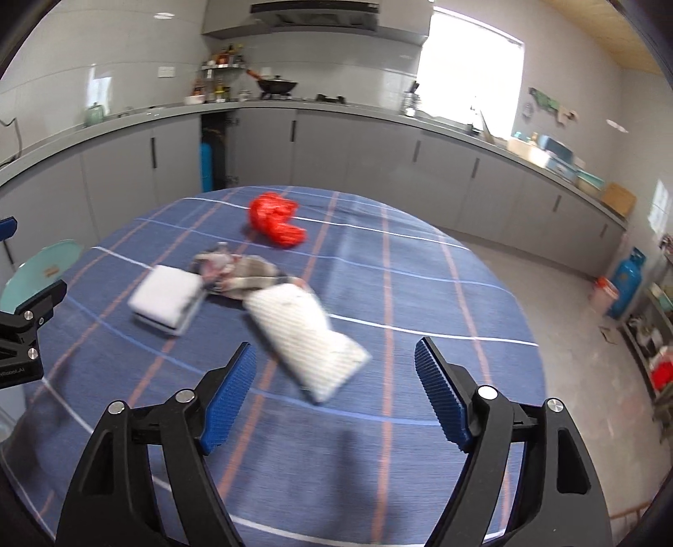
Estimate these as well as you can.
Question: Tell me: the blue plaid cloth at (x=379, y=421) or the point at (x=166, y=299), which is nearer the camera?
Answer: the blue plaid cloth

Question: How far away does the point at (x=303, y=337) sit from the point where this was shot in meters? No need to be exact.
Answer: 0.18 m

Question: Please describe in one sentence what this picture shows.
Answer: A gripper with two open fingers is positioned over a table covered with a blue plaid cloth, on which lie a crumpled red item, a folded white item, a patterned cloth and a white textured item, with grey kitchen cabinets in the background.

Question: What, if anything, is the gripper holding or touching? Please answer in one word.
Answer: Nothing

